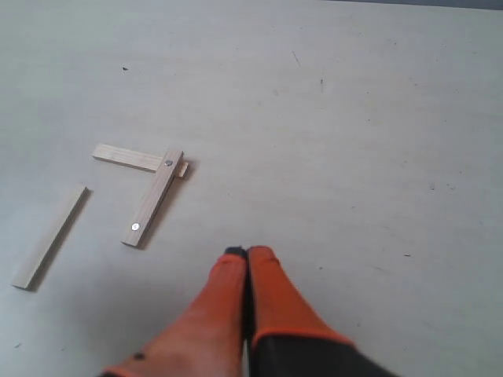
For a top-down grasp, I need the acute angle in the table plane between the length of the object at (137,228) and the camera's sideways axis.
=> 71 deg
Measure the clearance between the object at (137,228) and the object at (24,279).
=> 0.063 meters
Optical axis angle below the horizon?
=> 56 deg
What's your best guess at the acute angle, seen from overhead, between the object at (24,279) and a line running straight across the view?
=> 74 deg
